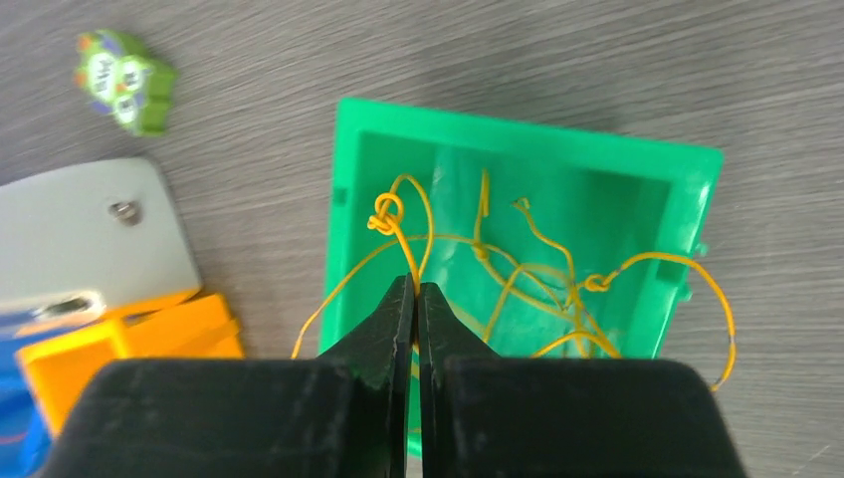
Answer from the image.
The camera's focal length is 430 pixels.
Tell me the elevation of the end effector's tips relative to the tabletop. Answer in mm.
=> Roughly 85 millimeters.
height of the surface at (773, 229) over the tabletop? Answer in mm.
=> Roughly 0 millimeters.
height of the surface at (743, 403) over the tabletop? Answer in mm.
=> Roughly 0 millimeters.
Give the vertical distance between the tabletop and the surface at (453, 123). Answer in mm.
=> Roughly 79 millimeters.
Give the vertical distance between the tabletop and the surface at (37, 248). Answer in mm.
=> Roughly 83 millimeters.
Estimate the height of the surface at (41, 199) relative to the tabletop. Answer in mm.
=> Roughly 72 millimeters.
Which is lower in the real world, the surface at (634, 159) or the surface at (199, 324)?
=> The surface at (199, 324).
